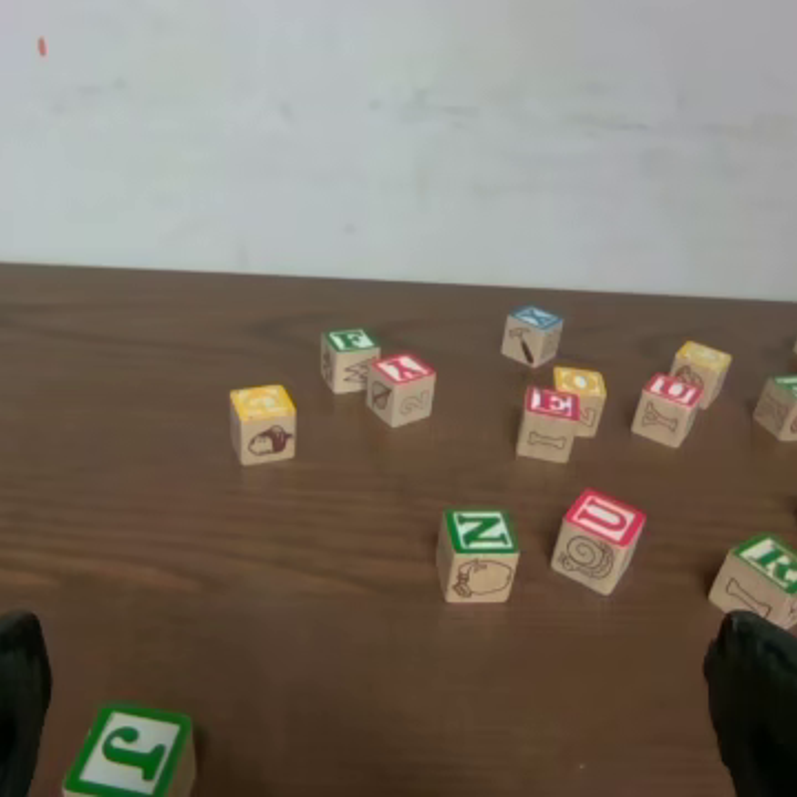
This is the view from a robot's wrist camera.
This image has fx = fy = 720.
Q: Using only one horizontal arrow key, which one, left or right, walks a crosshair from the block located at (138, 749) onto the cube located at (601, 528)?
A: right
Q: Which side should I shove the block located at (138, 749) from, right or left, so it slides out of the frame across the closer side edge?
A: right
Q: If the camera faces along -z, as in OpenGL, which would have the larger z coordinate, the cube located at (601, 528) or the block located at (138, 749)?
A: the block
